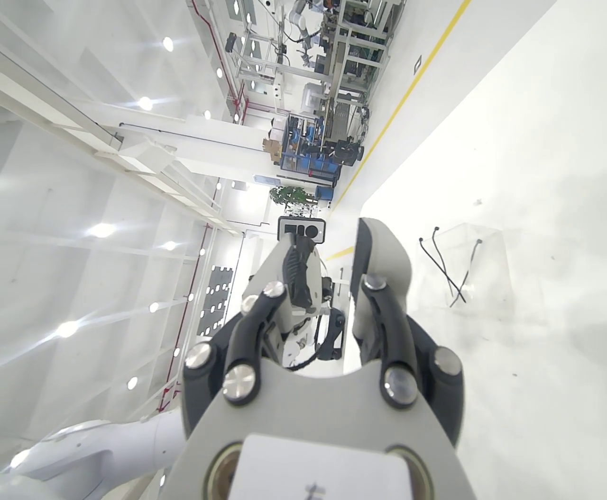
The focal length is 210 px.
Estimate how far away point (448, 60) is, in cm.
160.0
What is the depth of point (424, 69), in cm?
197.2
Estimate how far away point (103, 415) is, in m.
4.185
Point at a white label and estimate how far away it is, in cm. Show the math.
Position in the image: (275, 468)
Edges: (237, 467), (407, 467)
Size in pixels = 407 - 237 = 170 px
Physical size ≈ 3.6 cm
Distance from the camera = focal length × physical size / size in pixels = 210 × 3.6 / 170 = 4.4 cm
